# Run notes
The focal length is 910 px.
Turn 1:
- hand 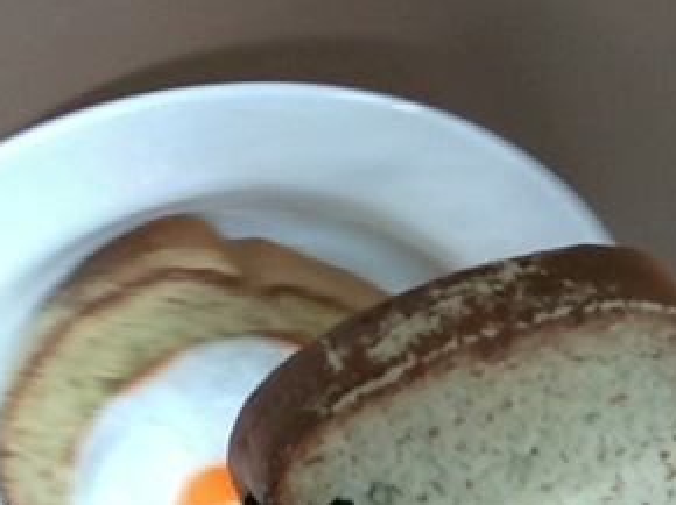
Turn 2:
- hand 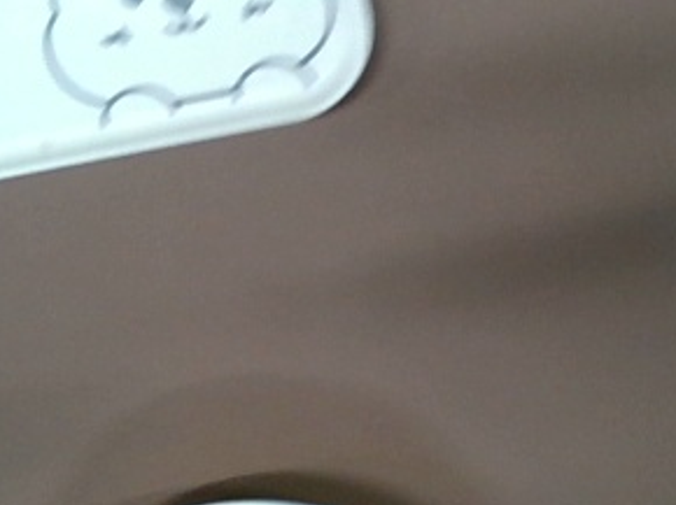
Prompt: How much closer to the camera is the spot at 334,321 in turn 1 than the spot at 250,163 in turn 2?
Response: 15.9 centimeters

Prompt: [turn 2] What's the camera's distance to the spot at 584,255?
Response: 38.1 centimeters

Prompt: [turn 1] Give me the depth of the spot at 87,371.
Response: 21.3 centimeters

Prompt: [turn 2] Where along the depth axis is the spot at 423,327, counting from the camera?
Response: 39.6 centimeters

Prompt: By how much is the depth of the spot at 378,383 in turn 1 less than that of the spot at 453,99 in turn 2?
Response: 22.1 centimeters

